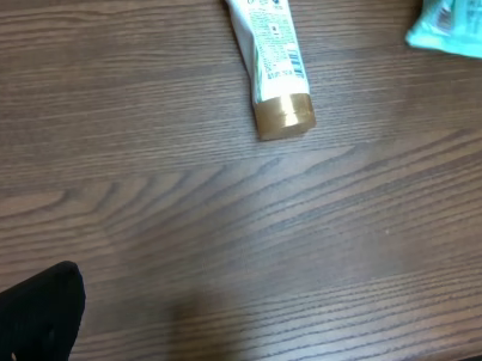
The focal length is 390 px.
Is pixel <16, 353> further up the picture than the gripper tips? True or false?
False.
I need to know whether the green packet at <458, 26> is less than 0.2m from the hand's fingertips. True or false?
False.
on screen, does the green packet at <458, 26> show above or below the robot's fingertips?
Above.
